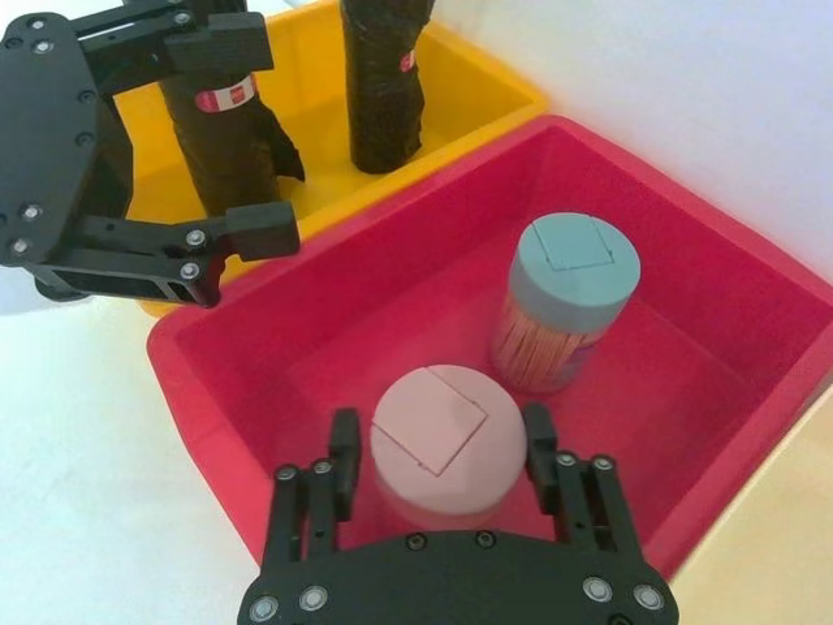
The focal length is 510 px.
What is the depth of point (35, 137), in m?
0.135
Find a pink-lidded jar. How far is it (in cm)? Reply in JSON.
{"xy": [450, 442], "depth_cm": 14.2}
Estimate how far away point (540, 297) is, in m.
0.193
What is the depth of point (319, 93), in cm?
36.3
